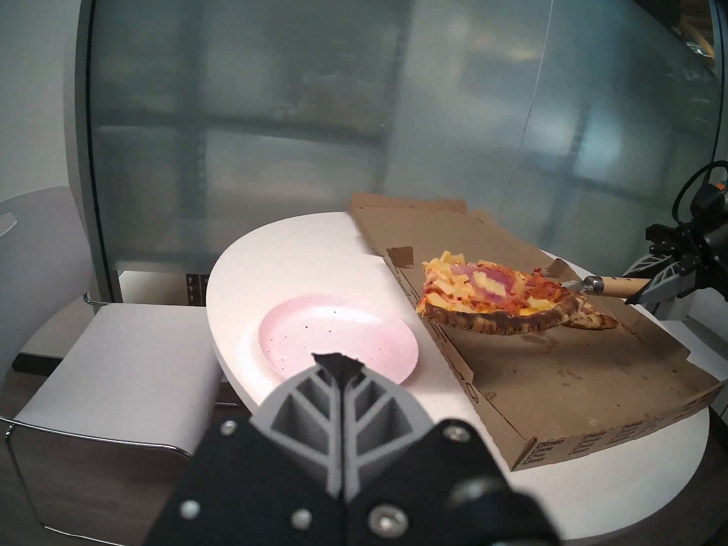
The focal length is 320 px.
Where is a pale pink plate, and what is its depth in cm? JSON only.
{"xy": [305, 325], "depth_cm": 40.4}
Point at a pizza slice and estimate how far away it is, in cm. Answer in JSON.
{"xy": [483, 296], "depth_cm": 28.9}
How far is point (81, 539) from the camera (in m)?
0.638
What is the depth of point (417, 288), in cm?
54.0
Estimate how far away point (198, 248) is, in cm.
103.9
